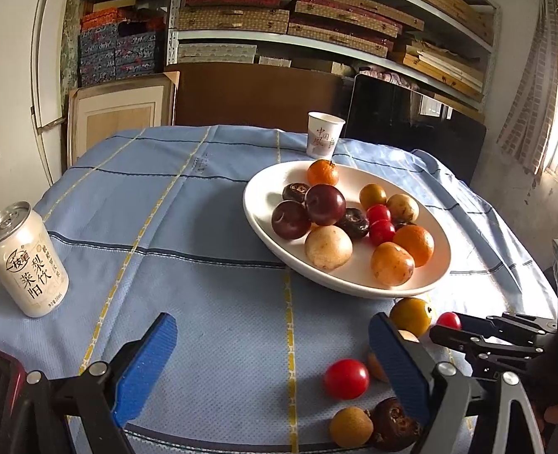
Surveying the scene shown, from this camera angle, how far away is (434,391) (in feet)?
0.191

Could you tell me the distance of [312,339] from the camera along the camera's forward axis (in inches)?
7.37

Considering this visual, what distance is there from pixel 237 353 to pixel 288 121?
4.064 ft

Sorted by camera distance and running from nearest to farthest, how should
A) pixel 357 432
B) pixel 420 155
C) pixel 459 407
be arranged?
pixel 459 407
pixel 357 432
pixel 420 155

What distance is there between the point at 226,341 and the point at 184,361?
0.118 ft

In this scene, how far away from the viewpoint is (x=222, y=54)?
3.473 feet

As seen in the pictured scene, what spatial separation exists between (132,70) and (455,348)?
63.45 inches

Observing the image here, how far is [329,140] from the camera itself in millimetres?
469

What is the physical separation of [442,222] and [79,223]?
0.547 meters

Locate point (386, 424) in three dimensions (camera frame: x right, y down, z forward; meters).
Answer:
(0.072, 0.125, 0.118)

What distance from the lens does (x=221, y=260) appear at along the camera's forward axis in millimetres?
242

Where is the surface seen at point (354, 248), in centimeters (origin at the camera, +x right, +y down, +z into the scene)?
(8.2, 2.3, 27.2)

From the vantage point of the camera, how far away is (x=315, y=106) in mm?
1201

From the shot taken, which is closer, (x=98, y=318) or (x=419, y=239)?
(x=98, y=318)

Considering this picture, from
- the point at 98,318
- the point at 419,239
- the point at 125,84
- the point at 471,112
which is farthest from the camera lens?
the point at 471,112

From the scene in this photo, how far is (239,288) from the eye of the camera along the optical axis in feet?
0.716

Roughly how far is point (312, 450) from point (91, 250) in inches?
10.86

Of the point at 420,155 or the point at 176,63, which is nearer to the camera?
the point at 420,155

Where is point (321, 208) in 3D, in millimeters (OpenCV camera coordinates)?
(39, -17, 233)

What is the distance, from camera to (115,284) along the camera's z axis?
7.73 inches

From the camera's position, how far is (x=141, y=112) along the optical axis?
1051mm

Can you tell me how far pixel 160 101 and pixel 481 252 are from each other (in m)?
1.334

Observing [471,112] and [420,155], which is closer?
[420,155]
